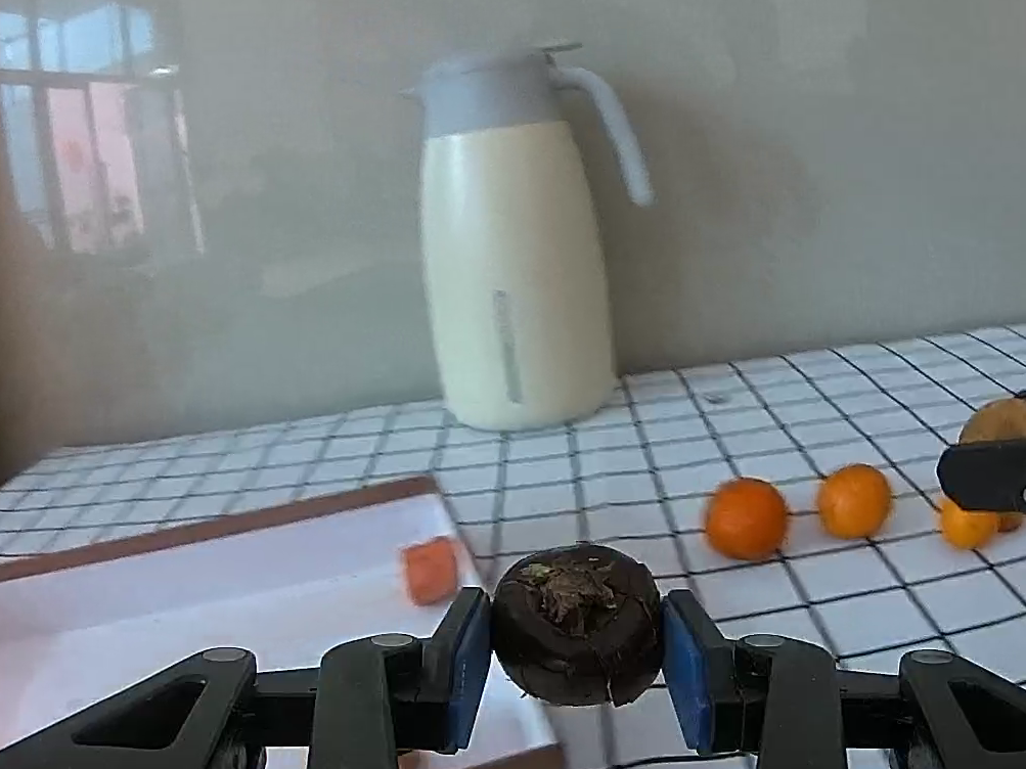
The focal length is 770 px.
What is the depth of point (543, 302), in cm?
53.2
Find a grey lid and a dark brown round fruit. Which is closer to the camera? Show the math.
Grey lid: at (493, 96), depth: about 49.1 cm
Dark brown round fruit: at (578, 627), depth: about 14.2 cm
Depths: 14.2 < 49.1
Closer: dark brown round fruit
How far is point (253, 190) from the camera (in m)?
0.607
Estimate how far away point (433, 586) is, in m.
0.347
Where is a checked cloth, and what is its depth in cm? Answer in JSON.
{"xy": [885, 638], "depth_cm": 29.5}
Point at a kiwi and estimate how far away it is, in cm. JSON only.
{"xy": [1001, 422], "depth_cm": 18.9}
